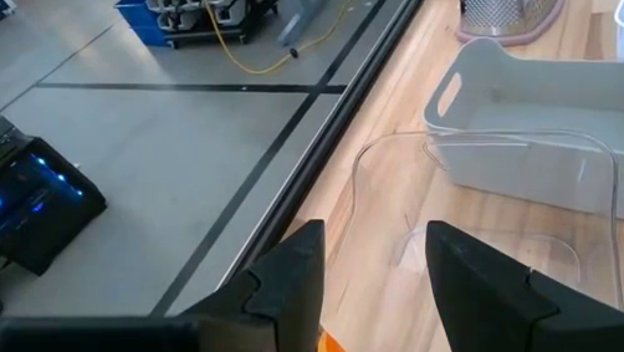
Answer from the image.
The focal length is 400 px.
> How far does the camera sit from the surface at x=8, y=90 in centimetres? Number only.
404
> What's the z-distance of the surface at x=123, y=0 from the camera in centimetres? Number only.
356
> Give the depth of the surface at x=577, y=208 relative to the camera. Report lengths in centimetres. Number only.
32
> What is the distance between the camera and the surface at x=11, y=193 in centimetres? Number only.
197
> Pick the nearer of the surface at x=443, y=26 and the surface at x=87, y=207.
surface at x=443, y=26
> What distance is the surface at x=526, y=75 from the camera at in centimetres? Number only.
42
